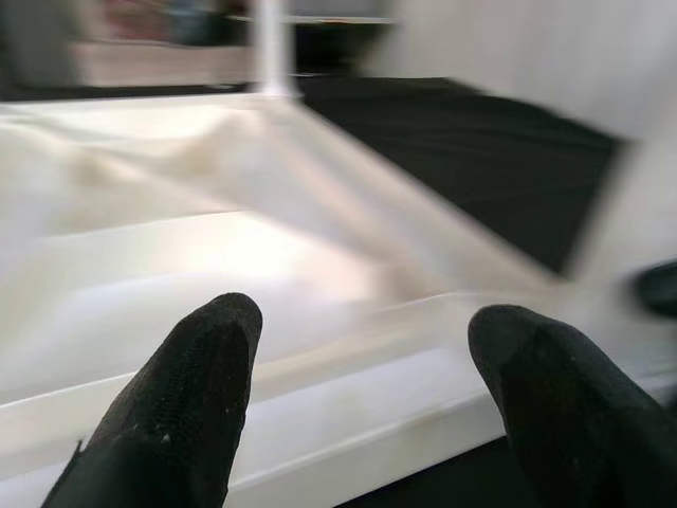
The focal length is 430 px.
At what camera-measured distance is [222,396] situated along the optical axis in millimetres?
73

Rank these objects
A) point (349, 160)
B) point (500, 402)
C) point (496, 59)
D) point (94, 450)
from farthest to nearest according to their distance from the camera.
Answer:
point (496, 59), point (349, 160), point (500, 402), point (94, 450)

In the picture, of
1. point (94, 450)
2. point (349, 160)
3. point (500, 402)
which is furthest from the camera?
point (349, 160)

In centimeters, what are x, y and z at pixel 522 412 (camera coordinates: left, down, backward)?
(-3.3, 2.9, -8.0)

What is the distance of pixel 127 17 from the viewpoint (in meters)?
1.031

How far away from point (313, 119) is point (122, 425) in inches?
15.88

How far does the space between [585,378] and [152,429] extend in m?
0.065

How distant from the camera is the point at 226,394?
0.245ft

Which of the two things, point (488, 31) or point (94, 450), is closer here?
point (94, 450)

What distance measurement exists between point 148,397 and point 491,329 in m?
0.067

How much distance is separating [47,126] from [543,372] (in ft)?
1.501

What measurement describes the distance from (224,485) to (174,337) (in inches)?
1.06

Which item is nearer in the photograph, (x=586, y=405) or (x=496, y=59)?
(x=586, y=405)

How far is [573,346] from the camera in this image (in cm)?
7.3

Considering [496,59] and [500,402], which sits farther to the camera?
[496,59]

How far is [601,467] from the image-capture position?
0.063 meters

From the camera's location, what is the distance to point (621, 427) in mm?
61

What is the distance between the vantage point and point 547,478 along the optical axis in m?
0.073

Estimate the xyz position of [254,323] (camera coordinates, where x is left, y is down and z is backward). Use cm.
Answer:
(2.0, 1.5, -9.4)

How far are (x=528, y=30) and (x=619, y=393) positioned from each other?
910mm

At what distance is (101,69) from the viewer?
1.030 m

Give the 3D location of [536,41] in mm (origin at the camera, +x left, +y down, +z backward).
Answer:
(-357, -394, -798)

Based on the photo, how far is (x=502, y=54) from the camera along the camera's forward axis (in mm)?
828
